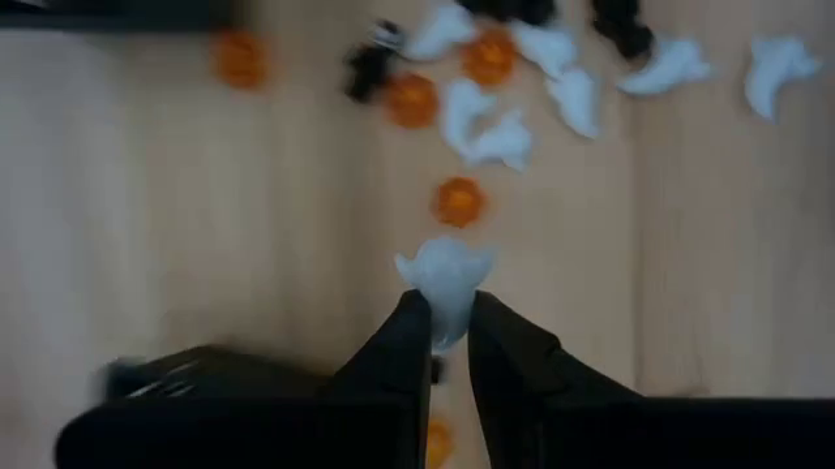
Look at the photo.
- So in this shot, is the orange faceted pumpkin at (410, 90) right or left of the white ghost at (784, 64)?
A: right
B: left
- B
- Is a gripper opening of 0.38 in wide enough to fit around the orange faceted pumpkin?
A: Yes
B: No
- B
